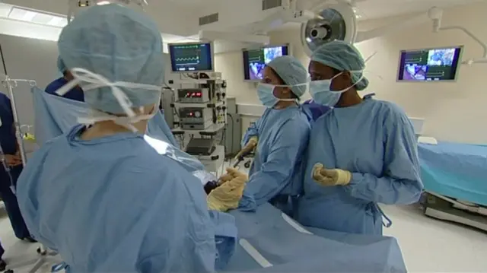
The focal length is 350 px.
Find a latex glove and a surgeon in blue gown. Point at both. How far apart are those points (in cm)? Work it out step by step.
Latex glove: pixel (227, 192), depth: about 126.3 cm
Surgeon in blue gown: pixel (354, 149), depth: about 128.9 cm
Gap in the image plane: about 48.9 cm
Depth gap = 128.9 - 126.3 = 2.6 cm
Total distance = sqrt(gap in the image plane^2 + depth gap^2) = sqrt(48.9^2 + 2.6^2) = 49.0 cm
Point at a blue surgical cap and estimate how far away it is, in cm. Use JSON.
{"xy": [115, 53], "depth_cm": 73.0}
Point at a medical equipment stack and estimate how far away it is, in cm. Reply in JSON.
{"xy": [198, 103], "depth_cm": 301.0}
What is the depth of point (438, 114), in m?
3.20
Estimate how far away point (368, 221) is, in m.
1.32
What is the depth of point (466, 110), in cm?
303.0
